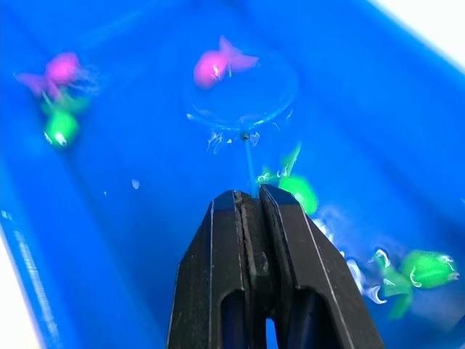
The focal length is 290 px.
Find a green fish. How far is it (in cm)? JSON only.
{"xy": [425, 270], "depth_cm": 13.6}
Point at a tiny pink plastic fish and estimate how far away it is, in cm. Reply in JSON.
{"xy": [213, 63], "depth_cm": 19.3}
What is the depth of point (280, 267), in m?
0.062
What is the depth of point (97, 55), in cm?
19.9
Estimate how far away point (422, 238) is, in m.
0.144
